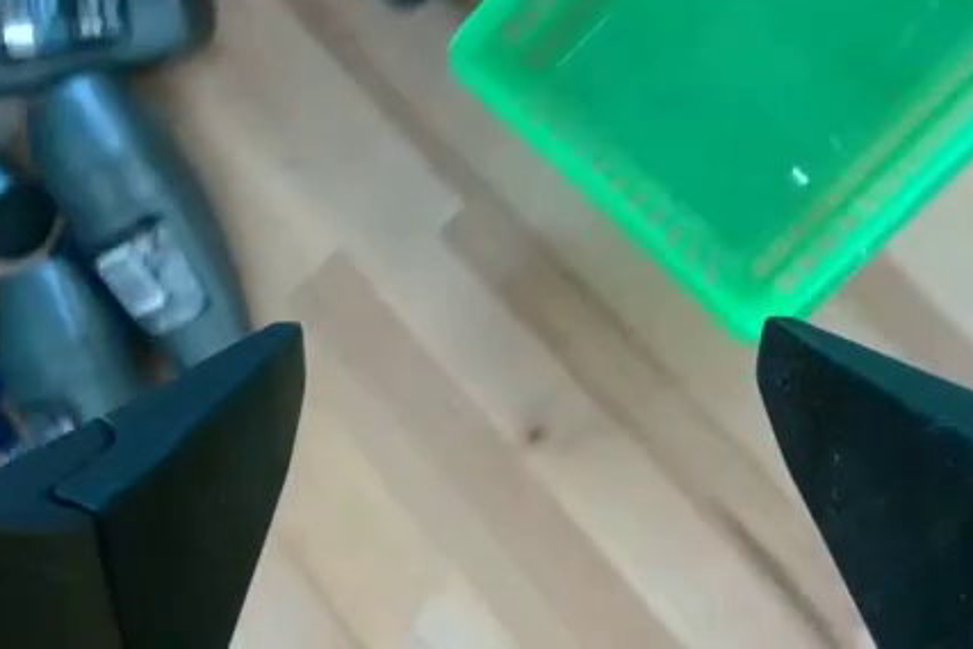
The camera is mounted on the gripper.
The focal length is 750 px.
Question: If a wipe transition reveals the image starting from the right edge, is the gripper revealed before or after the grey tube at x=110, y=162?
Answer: before

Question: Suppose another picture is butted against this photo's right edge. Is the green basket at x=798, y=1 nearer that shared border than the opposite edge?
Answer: yes

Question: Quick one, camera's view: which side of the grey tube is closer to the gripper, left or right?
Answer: right

